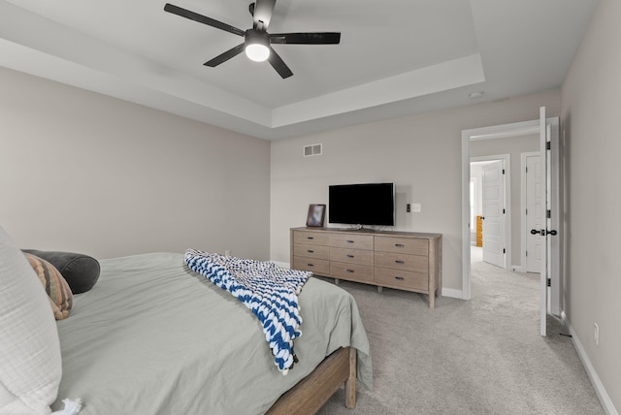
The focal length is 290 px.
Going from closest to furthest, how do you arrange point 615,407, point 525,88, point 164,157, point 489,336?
point 615,407 < point 489,336 < point 525,88 < point 164,157

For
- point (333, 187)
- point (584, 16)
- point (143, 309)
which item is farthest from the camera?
point (333, 187)

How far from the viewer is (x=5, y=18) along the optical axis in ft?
7.20

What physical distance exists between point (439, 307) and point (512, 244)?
2.87m

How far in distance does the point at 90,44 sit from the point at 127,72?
0.33 meters

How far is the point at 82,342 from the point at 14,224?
263cm

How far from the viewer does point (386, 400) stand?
5.65 ft

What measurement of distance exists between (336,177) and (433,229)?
1.64m

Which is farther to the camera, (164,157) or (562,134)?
(164,157)

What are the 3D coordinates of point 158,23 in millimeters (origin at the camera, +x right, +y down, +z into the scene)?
(-1291, -1563, 2449)

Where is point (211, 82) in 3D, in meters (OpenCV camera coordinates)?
(-1.23, -1.55, 3.57)

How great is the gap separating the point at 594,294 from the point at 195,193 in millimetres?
4236

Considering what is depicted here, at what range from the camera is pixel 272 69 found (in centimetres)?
322

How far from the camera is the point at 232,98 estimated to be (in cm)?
389

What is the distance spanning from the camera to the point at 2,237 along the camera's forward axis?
0.69 meters

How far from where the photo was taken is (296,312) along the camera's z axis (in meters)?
1.22

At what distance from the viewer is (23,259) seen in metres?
0.76

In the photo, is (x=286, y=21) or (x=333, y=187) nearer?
(x=286, y=21)

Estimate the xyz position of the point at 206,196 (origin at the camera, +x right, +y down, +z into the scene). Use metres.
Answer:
(-1.55, -0.17, 4.28)

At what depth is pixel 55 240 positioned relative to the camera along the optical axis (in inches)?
113

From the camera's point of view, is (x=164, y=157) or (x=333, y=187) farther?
(x=333, y=187)

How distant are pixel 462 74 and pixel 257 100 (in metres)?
2.59

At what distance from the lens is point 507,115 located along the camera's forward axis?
3.33m
